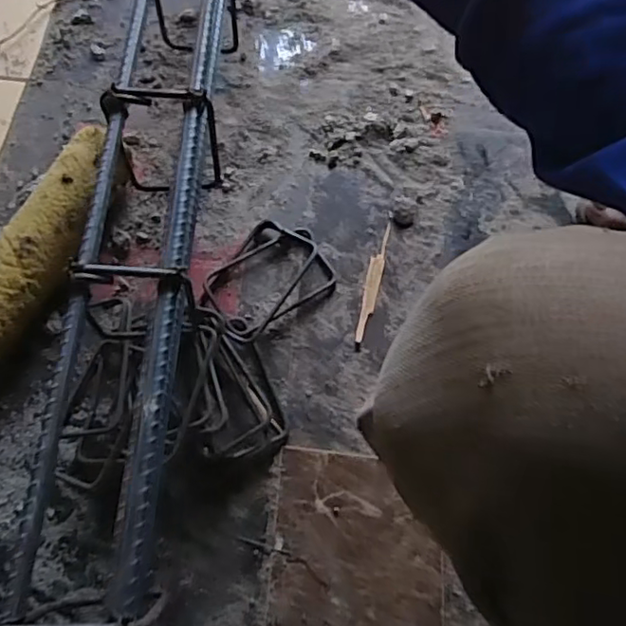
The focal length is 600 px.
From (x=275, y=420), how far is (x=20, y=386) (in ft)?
0.739

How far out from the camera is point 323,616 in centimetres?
47.3

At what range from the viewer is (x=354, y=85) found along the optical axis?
2.176 feet

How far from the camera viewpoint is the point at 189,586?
0.470 meters

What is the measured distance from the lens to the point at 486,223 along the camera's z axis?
0.618 meters

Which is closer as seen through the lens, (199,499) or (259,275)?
(199,499)

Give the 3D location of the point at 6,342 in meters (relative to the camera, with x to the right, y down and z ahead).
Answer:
(-0.257, 0.025, 0.485)

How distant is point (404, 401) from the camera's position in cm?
20.8

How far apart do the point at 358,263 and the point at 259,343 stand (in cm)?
12.6

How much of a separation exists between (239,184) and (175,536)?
0.334 meters

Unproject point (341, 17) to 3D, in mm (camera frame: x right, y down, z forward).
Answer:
(34, -354, 707)

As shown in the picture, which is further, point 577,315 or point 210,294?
point 210,294

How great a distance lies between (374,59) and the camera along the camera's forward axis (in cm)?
68.2

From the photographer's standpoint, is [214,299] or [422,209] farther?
[422,209]

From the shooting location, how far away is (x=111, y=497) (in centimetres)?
49.2

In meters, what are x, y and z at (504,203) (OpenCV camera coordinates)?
(0.195, -0.113, 0.628)

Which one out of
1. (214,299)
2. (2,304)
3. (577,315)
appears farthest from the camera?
(214,299)

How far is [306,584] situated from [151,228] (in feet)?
1.137

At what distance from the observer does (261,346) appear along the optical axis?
546 millimetres

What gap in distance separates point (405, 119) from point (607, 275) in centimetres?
50.5

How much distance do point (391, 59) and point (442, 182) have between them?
0.559 ft

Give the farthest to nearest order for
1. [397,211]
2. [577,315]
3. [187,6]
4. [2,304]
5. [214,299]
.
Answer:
[187,6] > [397,211] > [214,299] > [2,304] > [577,315]

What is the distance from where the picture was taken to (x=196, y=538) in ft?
1.584
